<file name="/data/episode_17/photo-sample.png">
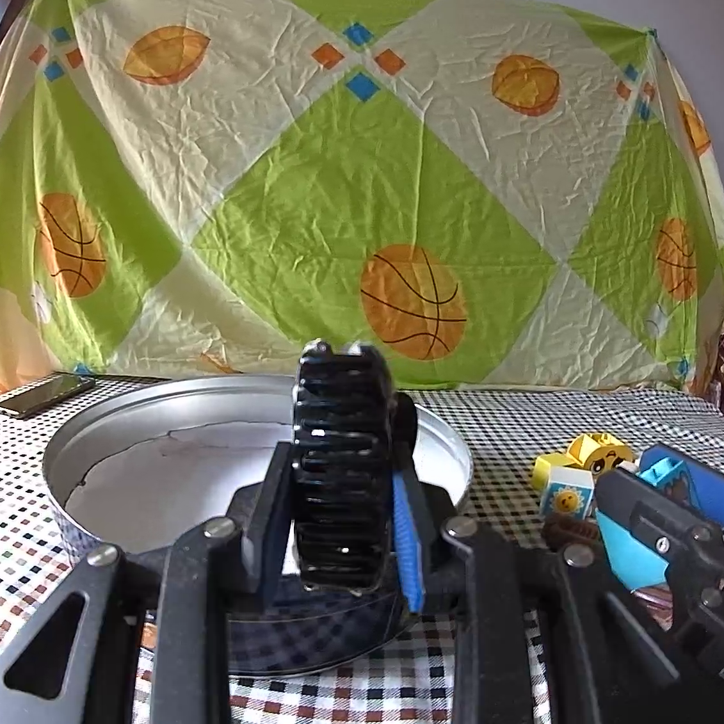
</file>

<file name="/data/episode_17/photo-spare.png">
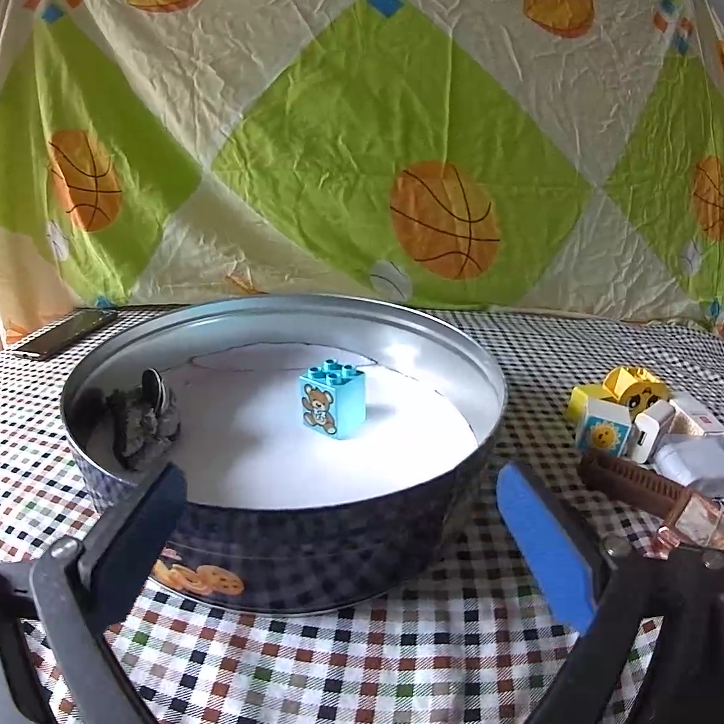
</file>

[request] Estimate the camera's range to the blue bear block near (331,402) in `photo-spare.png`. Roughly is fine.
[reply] 24cm
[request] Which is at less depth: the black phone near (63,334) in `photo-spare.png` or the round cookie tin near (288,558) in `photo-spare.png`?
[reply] the round cookie tin
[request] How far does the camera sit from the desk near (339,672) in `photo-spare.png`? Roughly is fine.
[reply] 11cm
